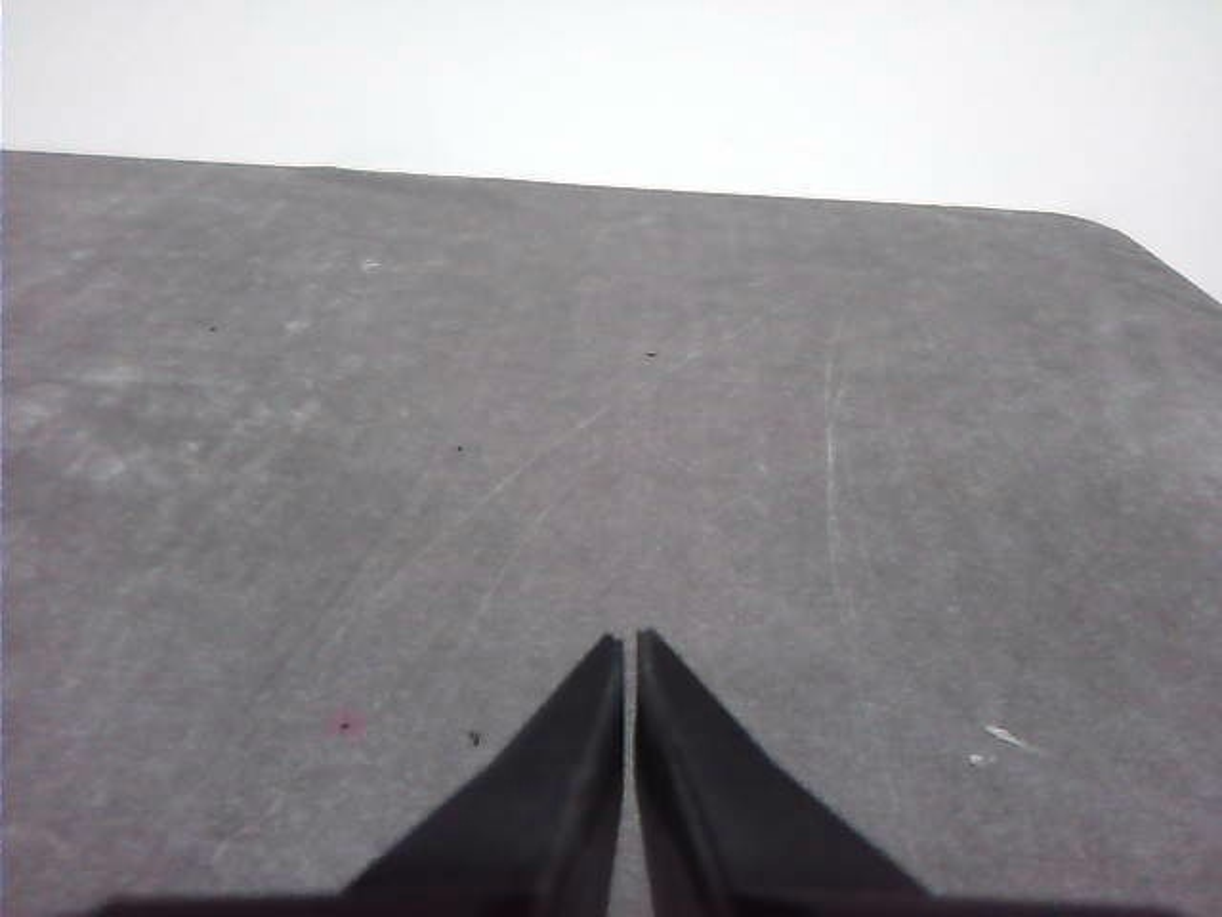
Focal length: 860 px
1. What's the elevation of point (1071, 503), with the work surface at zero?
0.0 centimeters
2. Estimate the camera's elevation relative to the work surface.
20.6 centimeters
